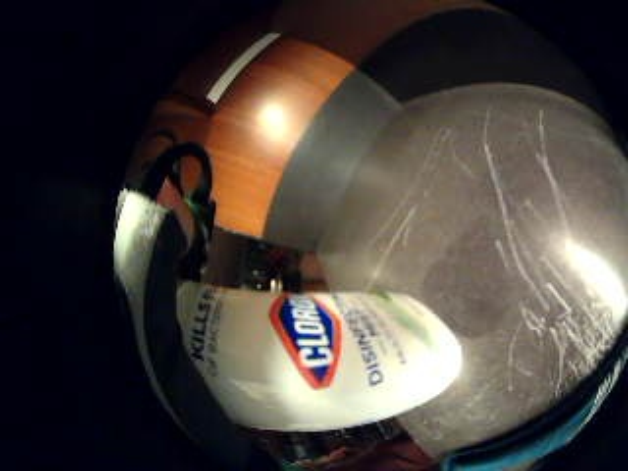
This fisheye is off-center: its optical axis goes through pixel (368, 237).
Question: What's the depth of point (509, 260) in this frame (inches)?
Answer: about 2.4 inches

